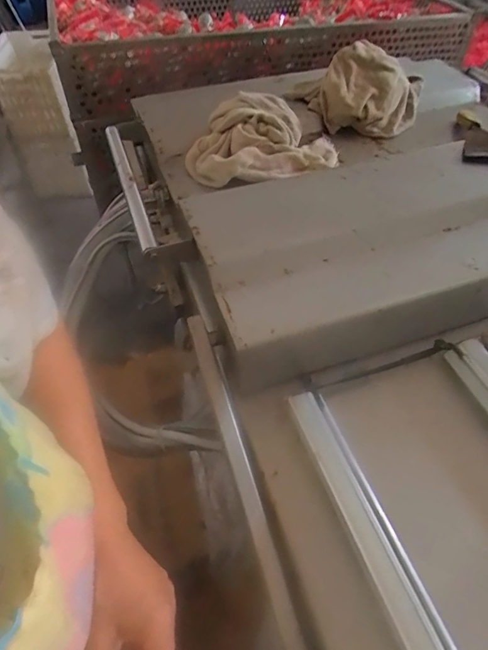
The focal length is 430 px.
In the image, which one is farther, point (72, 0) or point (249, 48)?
point (72, 0)

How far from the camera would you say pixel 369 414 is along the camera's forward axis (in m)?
0.542

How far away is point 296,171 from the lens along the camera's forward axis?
0.694m

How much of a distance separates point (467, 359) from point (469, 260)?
128mm

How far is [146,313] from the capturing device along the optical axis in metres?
1.667

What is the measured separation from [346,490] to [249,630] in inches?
30.11

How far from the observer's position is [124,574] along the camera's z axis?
31.8 cm

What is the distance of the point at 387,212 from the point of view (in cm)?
57.8

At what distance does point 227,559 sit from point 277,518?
0.743 m

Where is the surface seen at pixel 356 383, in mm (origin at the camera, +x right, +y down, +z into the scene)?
(148, 76, 555)

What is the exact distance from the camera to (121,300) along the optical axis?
1685 millimetres

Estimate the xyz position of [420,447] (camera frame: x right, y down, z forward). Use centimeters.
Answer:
(21.4, 14.8, 51.6)

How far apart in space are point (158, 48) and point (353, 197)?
28.43 inches

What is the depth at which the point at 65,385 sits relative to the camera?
1.198 feet

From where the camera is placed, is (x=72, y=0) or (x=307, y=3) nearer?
(x=72, y=0)

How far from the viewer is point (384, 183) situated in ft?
1.985

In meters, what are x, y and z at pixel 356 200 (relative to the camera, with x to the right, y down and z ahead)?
(0.162, -0.180, 0.614)

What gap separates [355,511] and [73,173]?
205.3 centimetres

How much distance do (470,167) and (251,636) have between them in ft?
3.467

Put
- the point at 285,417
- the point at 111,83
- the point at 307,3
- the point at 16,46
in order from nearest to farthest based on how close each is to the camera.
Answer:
the point at 285,417 < the point at 111,83 < the point at 307,3 < the point at 16,46

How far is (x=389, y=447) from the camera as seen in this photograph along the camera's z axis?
20.71 inches

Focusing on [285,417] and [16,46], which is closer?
[285,417]

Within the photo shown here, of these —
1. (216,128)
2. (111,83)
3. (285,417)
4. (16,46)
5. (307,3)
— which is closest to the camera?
(285,417)
